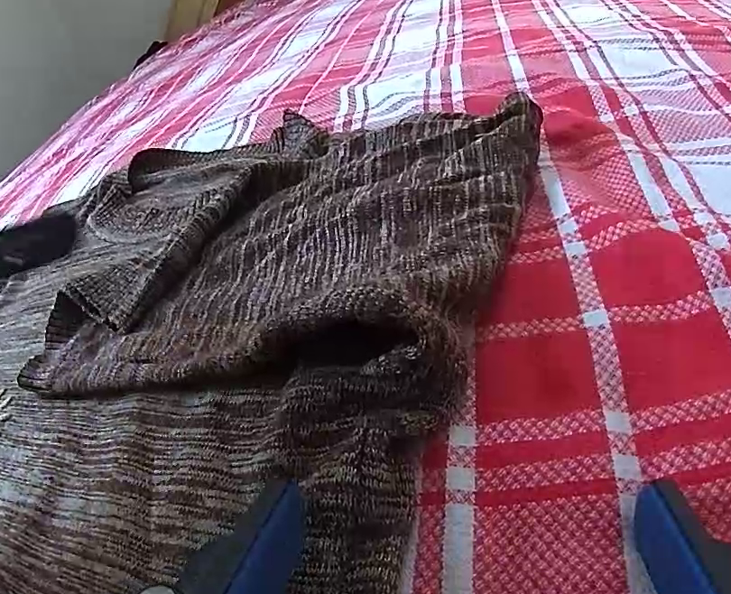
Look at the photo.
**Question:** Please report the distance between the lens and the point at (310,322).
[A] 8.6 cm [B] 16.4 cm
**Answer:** [B]

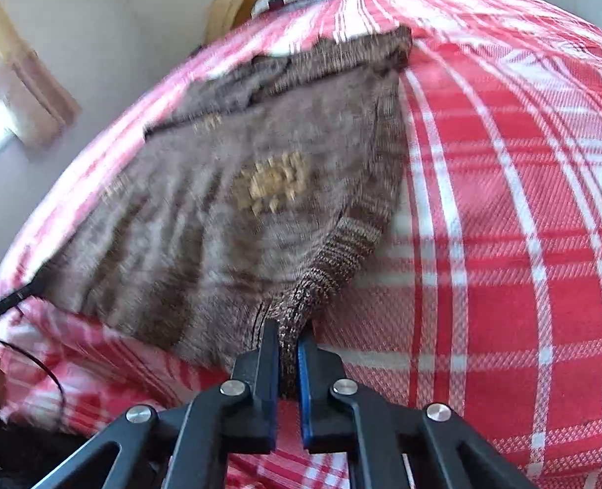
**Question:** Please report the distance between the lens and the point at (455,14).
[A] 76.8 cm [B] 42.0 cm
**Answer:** [B]

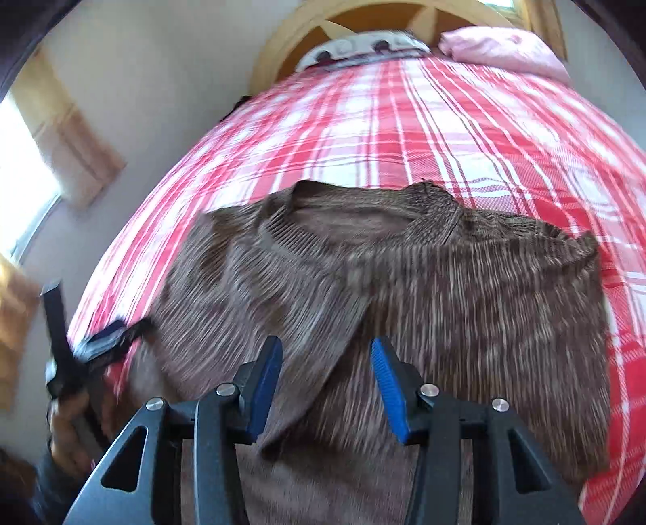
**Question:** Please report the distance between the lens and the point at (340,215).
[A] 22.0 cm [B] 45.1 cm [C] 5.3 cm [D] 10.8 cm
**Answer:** [A]

